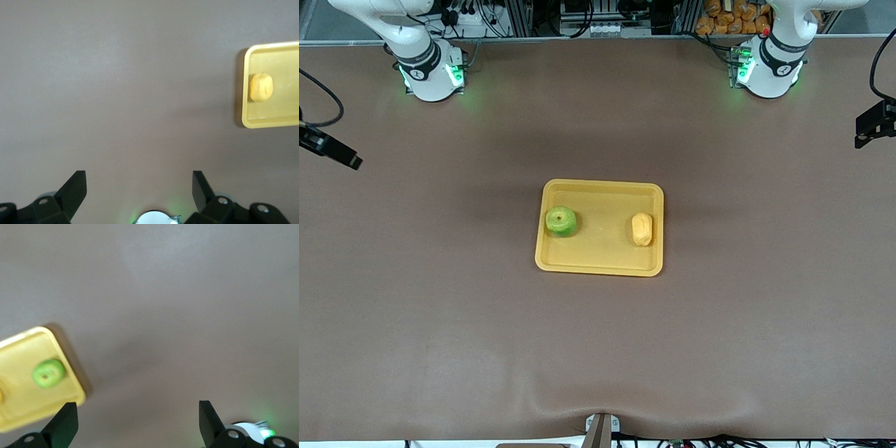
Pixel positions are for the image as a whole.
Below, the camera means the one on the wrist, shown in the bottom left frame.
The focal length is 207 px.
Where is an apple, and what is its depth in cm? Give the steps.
Position in the image: (48, 373)
Edges: (42, 363), (55, 384)
Span in the image = sqrt((55 - 42)**2 + (384 - 363)**2) = 25 px
True span ~ 7.2 cm
Depth = focal length * true span / span in the image = 207 * 7.2 / 25 = 59.6 cm
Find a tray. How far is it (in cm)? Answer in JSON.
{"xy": [18, 415], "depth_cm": 67.6}
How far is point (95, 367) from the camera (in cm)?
63.5
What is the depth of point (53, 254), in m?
0.55
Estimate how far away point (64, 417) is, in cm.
12.7
